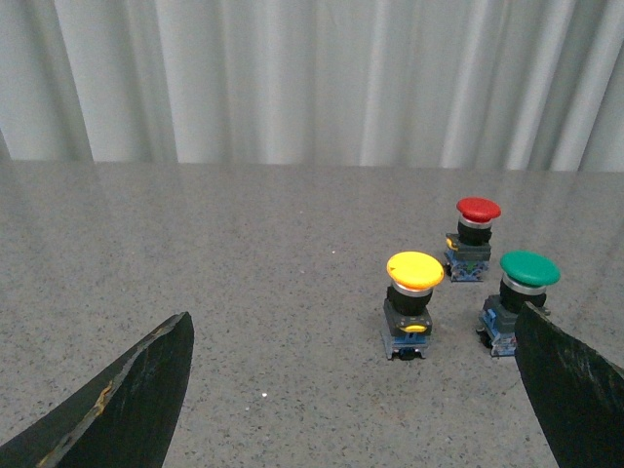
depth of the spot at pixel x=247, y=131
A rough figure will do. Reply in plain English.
Seen from the camera, the spot at pixel x=247, y=131 lies at a depth of 0.68 metres.
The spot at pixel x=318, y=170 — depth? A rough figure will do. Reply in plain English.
From the viewpoint of this photo, the spot at pixel x=318, y=170 is 0.67 metres away.
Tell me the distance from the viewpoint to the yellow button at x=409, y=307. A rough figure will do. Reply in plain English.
The estimated depth of the yellow button at x=409, y=307 from the camera is 0.27 metres.
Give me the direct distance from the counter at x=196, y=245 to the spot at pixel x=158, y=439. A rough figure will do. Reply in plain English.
The distance of the counter at x=196, y=245 from the spot at pixel x=158, y=439 is about 0.37 metres.
